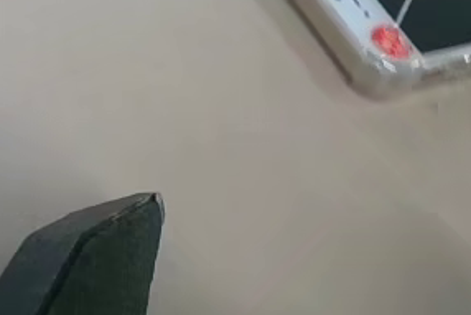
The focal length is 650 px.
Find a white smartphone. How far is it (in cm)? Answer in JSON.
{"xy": [415, 4], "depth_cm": 17.8}
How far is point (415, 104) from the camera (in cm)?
16.1
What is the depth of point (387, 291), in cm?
12.4
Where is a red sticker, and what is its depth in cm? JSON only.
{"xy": [389, 38], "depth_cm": 16.6}
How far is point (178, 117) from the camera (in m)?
0.138
